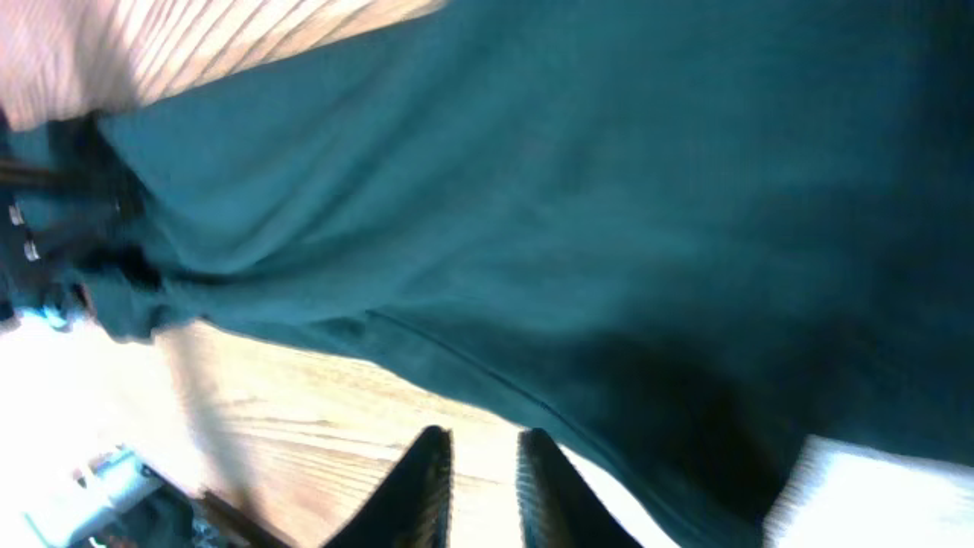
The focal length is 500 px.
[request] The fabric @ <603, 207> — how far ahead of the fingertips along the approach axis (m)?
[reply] Roughly 0.065 meters ahead of the tips.
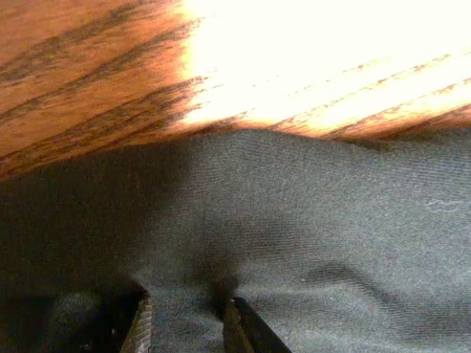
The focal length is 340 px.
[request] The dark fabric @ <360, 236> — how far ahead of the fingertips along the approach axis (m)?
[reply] Roughly 0.010 meters ahead of the tips.
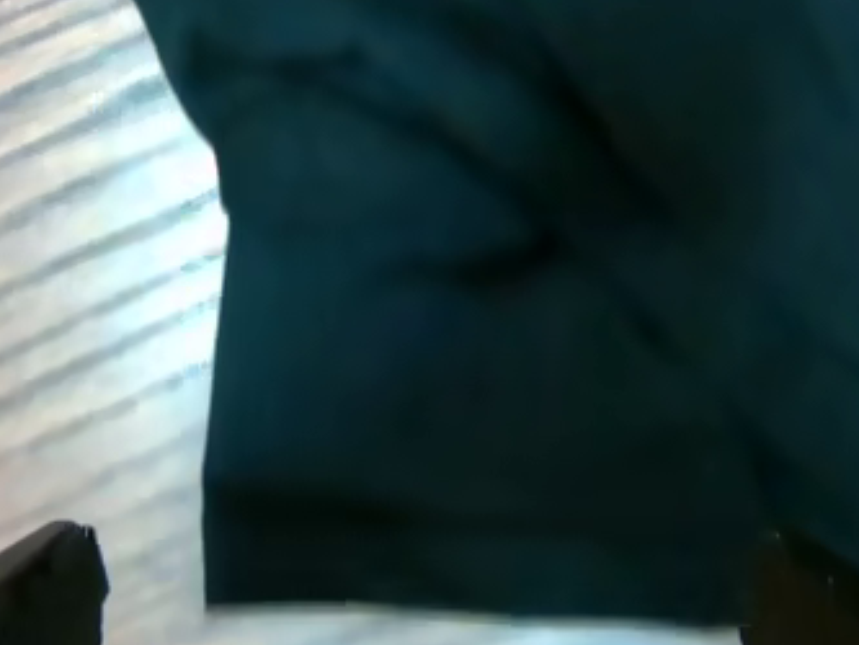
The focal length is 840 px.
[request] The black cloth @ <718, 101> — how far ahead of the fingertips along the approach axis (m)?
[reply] Roughly 0.081 meters ahead of the tips.
